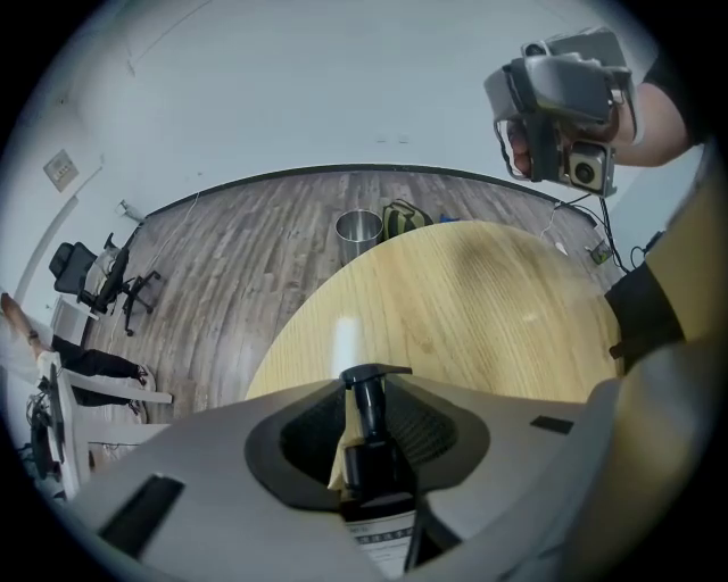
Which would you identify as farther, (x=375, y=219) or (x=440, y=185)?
(x=440, y=185)

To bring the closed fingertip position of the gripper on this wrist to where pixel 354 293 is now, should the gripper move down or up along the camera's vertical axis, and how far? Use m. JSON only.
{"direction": "up", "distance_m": 0.046}

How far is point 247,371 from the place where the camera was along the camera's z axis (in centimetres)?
79.8

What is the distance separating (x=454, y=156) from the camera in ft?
5.139

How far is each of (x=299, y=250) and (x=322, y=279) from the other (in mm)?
327

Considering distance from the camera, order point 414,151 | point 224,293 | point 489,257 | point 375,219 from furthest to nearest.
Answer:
point 414,151 > point 224,293 > point 375,219 > point 489,257

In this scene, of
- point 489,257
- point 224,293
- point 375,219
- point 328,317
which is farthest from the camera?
point 224,293

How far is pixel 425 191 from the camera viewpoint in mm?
1578

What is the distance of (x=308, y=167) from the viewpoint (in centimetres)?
175.0

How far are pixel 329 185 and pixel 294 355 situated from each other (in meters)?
1.909

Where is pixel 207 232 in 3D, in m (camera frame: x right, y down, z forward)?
(-1.637, -0.568, 1.395)

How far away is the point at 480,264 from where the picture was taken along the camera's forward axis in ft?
0.626

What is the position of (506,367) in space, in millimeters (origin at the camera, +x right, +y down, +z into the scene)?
(141, 81, 132)

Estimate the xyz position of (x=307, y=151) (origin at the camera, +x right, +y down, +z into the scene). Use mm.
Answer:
(-628, -1512, 1589)

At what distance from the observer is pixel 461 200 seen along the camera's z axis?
4.936 feet

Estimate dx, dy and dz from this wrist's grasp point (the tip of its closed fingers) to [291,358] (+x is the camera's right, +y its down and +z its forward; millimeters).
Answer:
(-76, 14, 38)

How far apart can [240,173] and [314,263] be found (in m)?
1.879

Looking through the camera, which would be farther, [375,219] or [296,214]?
[296,214]

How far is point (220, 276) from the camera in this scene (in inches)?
43.66

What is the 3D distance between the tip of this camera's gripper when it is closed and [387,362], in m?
0.037

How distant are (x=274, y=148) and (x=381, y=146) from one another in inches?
47.16

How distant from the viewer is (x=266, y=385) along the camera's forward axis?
136 millimetres

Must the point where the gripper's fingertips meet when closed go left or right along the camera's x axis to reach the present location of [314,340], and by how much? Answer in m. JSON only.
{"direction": "left", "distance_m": 0.055}

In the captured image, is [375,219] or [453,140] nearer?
[375,219]

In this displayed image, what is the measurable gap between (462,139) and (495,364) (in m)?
2.302

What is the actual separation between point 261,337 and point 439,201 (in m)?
1.826

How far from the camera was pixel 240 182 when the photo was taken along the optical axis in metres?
1.793
